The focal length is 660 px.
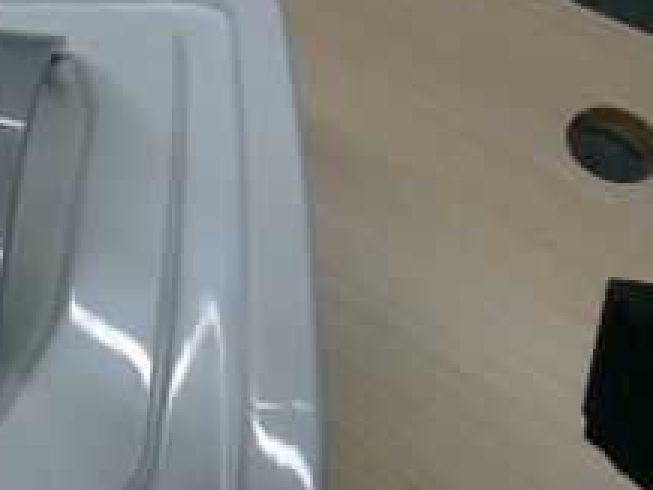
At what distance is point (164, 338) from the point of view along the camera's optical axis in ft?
0.495

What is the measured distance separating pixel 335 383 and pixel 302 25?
0.219 meters

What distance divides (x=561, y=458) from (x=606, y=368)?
23.4 centimetres

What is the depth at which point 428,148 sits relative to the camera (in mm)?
370

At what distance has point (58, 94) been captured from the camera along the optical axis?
7.31 inches

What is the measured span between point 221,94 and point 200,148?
25mm

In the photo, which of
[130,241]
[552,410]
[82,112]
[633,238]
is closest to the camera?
[130,241]

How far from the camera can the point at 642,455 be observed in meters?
0.087

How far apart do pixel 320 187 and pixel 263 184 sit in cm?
17.5

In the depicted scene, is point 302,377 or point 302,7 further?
point 302,7

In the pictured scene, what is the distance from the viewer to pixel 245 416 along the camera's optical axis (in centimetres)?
14.1

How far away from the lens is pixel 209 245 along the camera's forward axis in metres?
0.167

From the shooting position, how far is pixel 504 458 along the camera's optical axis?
0.987 feet

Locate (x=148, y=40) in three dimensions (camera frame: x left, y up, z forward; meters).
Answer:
(0.059, 0.068, 0.212)

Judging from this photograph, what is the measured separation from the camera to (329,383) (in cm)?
30.6

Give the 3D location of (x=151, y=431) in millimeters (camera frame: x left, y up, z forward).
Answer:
(38, -41, 139)

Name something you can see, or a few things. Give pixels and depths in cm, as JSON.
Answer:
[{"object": "lid", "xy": [203, 389], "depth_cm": 14.6}]

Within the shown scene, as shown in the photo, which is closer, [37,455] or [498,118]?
[37,455]
